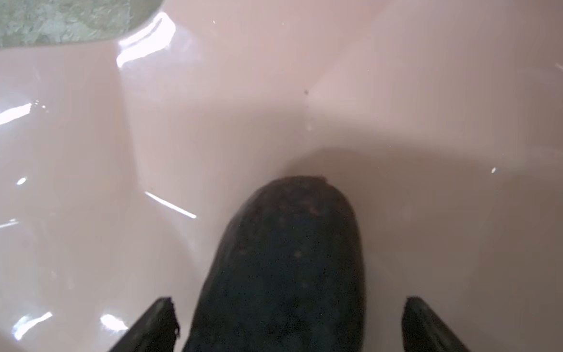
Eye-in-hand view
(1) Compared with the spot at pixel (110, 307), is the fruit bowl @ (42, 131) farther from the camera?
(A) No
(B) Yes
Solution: A
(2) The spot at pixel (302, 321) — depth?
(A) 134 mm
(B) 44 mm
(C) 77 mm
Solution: C
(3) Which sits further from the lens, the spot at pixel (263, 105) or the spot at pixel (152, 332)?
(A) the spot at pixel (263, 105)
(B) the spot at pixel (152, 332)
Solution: A
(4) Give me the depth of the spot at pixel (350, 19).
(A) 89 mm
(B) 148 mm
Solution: A
